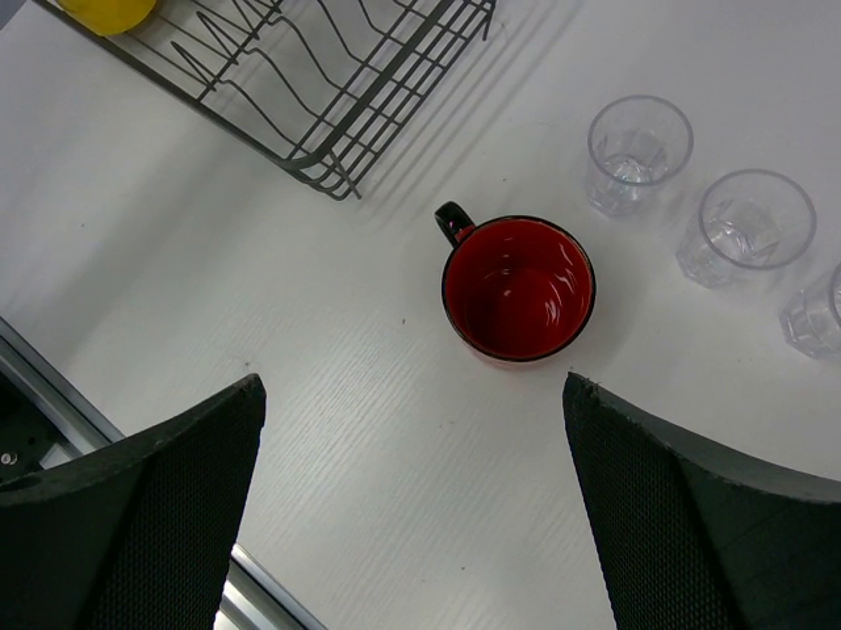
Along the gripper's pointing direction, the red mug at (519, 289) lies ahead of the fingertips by 0.179m.
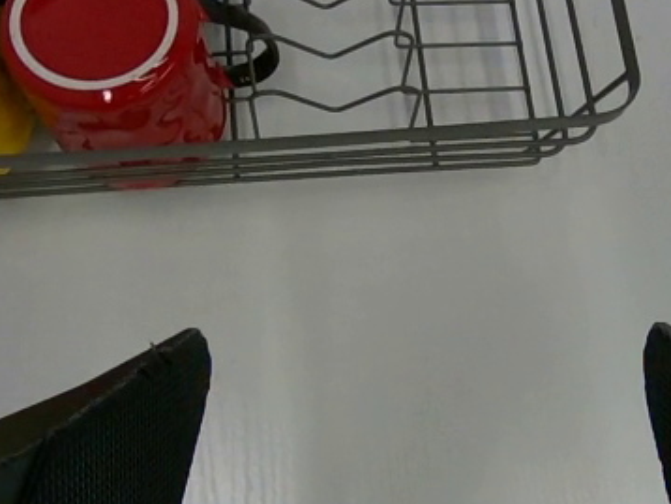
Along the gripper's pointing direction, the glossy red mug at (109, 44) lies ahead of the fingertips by 0.186m.
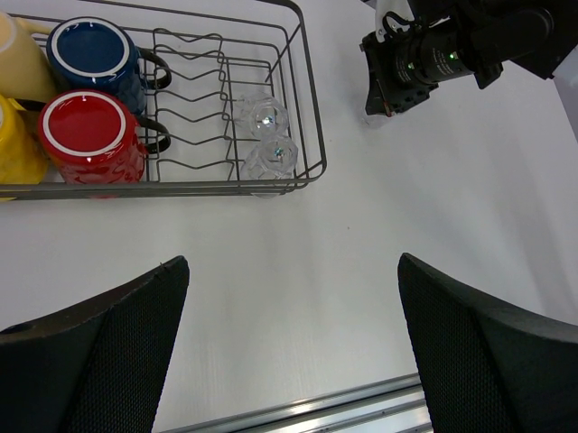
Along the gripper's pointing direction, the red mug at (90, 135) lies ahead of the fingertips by 0.188m.
